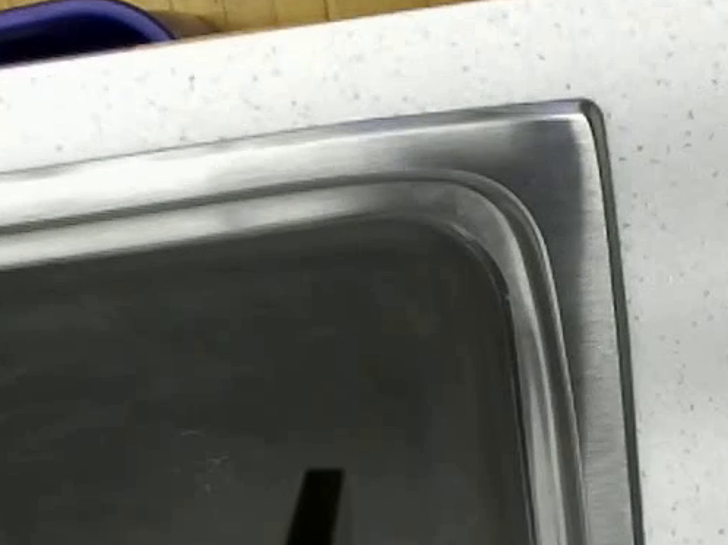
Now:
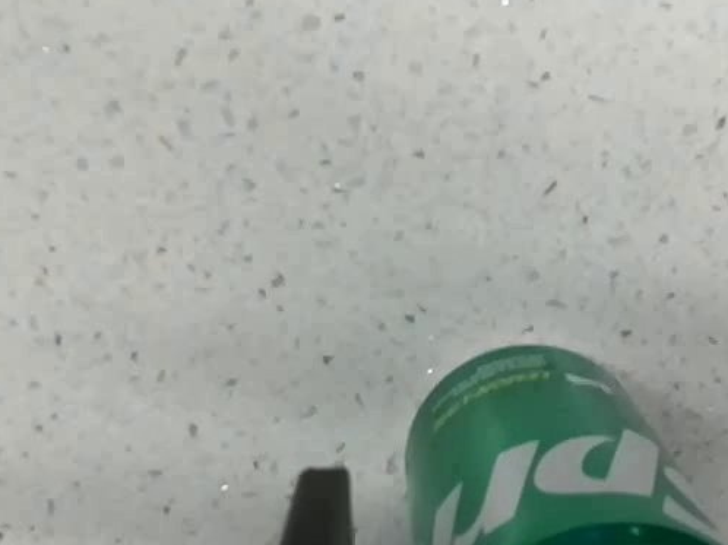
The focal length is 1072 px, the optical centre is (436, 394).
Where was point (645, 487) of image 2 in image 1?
out of view
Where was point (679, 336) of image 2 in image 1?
out of view
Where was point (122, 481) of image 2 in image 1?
out of view
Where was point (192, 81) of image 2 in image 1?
out of view
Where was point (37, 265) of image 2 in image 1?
[680, 375]
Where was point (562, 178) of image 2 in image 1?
out of view
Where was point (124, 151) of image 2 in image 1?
[713, 313]
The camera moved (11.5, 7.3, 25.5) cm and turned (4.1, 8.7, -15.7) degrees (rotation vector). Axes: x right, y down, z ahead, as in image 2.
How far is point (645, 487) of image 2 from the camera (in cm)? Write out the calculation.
Same point in image 1: out of view, so can't triangulate
Depth by eye ≈ 17.7 cm
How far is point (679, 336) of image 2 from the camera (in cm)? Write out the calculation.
Same point in image 1: out of view, so can't triangulate
Depth by eye ≈ 24.6 cm
